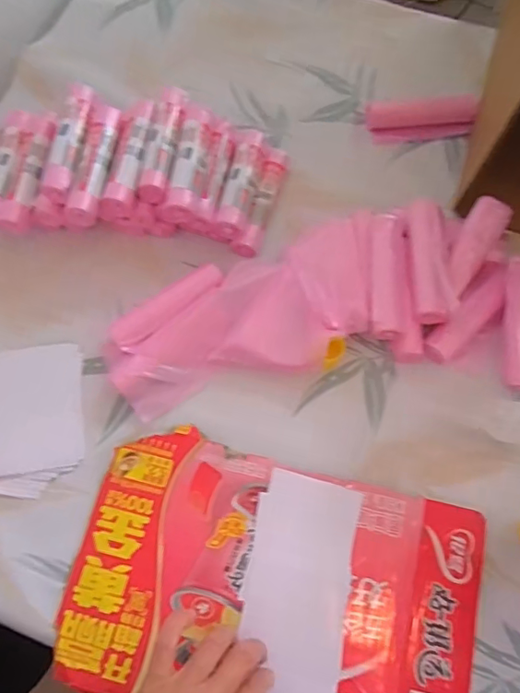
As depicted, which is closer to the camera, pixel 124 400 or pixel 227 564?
pixel 227 564

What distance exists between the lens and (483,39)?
2.033ft

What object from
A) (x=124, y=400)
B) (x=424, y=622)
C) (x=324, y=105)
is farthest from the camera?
(x=324, y=105)

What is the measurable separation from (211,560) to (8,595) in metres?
0.16

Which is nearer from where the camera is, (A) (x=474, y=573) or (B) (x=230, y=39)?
(A) (x=474, y=573)

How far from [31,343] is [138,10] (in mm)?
432

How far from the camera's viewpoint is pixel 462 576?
0.42 metres

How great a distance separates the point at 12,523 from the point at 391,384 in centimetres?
34.7

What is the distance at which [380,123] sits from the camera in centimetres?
57.7

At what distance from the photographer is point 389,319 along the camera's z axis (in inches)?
18.62

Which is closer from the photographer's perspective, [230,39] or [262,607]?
[262,607]

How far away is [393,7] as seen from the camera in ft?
2.09

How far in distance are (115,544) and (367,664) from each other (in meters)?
0.22

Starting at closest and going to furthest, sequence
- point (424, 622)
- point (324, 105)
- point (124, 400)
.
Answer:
point (424, 622) → point (124, 400) → point (324, 105)

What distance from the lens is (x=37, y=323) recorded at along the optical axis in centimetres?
48.9

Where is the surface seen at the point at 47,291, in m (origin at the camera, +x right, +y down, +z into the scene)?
(-0.200, -0.052, 0.497)

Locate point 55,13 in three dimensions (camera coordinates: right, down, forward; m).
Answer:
(-0.253, -0.413, 0.652)

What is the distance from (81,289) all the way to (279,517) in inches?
10.99

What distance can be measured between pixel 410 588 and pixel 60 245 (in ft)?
1.43

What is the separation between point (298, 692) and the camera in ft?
1.31

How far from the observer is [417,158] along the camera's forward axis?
1.872ft

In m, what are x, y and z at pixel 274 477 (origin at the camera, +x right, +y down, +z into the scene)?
(0.012, 0.112, 0.450)

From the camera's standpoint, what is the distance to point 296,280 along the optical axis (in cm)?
49.5
